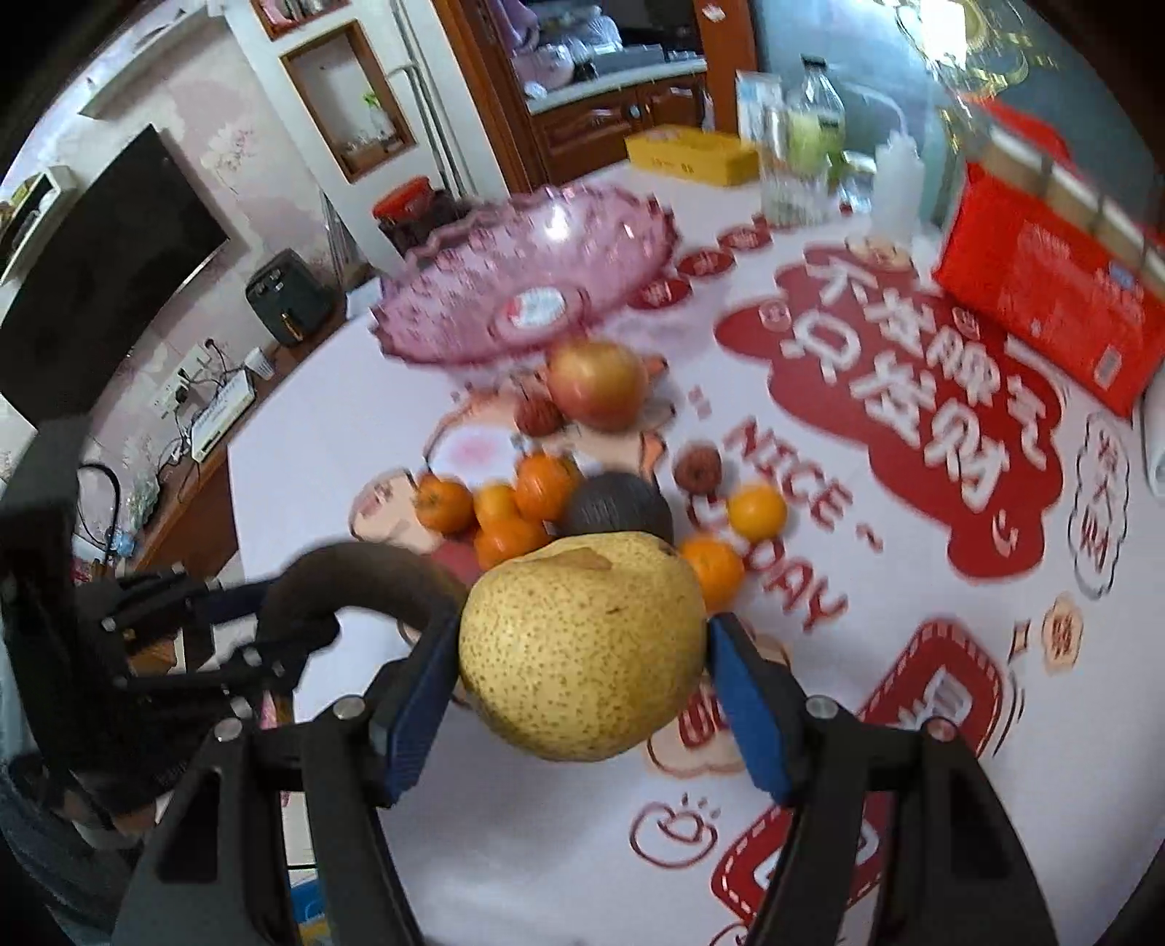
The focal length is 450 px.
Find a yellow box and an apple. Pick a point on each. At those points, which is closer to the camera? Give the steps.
Yellow box: pixel (718, 159), depth ≈ 41.8 cm
Apple: pixel (596, 379), depth ≈ 26.4 cm
Comparison: 26.4 < 41.8
Closer to the camera: apple
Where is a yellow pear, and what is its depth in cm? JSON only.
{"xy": [584, 638], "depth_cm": 9.1}
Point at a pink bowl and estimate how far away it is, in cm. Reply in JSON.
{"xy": [531, 271], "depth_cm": 41.5}
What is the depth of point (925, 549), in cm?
21.8
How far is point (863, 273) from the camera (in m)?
0.335
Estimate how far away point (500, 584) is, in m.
0.105
